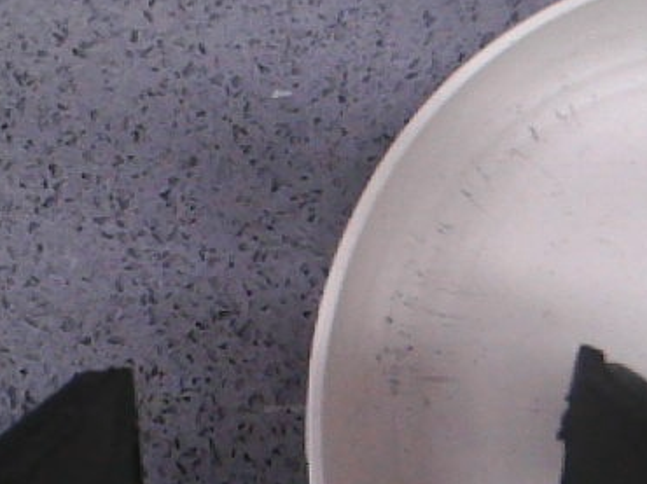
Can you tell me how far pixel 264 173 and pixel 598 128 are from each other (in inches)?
3.22

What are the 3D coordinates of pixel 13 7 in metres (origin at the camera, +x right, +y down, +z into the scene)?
(-0.078, -0.059, 0.220)

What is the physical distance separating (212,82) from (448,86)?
0.063m

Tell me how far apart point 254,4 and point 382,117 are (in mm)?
44

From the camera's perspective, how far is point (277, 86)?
0.213 metres

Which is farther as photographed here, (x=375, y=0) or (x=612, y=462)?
(x=375, y=0)

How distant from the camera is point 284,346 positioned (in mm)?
203

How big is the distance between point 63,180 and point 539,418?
0.415 ft

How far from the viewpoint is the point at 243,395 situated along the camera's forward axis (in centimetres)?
20.1

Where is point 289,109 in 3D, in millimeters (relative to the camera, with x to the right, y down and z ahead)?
(-8, -33, 212)

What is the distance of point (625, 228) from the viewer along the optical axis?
20.5cm

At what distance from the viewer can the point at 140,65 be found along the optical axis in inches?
8.48

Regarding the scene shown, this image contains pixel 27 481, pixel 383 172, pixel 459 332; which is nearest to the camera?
pixel 27 481

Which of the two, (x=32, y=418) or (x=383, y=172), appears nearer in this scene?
(x=32, y=418)

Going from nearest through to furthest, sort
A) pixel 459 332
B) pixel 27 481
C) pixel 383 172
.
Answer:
pixel 27 481 → pixel 383 172 → pixel 459 332

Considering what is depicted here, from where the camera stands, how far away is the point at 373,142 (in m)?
0.211

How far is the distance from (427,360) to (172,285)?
63 mm

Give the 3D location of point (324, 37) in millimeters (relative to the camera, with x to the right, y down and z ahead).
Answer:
(0, -52, 215)

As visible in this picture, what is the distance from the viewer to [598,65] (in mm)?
201

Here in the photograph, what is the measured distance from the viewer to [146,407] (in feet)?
0.658

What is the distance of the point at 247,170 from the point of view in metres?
0.210

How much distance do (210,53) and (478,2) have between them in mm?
69

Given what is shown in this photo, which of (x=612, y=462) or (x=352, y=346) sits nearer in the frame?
(x=612, y=462)
